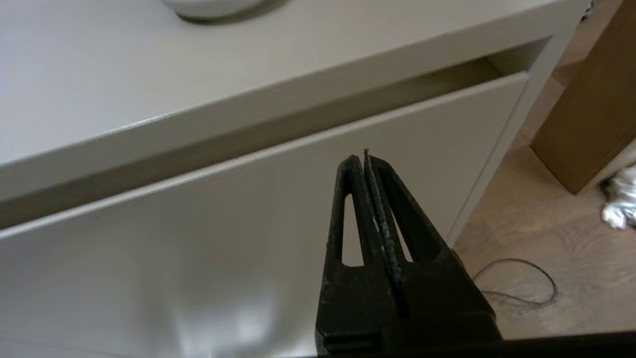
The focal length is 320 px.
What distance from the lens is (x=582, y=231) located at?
109.1 cm

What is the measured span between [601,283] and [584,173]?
0.365 meters

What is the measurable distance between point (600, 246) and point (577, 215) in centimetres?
11.9

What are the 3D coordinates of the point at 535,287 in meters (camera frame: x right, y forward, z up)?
(0.681, 1.005, -0.335)

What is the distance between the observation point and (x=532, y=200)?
1167mm

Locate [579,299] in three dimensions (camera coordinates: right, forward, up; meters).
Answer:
(0.791, 0.969, -0.361)

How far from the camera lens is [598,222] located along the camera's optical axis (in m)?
1.103

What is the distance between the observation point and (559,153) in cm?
116.4

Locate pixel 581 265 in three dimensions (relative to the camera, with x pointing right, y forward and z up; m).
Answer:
(0.848, 1.032, -0.275)

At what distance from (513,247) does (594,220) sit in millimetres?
320

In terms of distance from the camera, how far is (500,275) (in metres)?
1.028

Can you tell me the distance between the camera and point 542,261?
104.8 centimetres

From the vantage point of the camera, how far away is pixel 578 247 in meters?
1.064

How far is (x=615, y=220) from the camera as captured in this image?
109.1 cm

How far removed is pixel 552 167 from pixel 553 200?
13.8cm

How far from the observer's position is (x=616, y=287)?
3.218 ft
